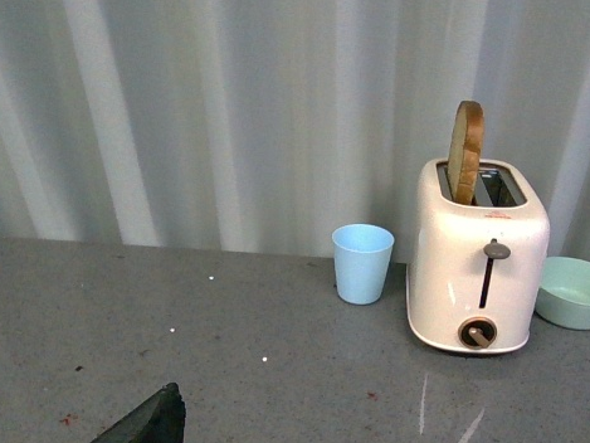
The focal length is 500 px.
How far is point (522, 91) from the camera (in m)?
0.646
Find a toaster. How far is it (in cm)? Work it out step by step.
Pixel: (474, 269)
Edge pixels: (415, 248), (542, 264)
Span in the image = √((542 − 415)² + (264 − 248)²) = 128 px
Real span ≈ 12.9 cm
Depth = focal length × real span ÷ span in the image = 500 × 12.9 ÷ 128 = 50.4 cm
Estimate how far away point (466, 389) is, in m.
0.523
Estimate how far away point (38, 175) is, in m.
0.717
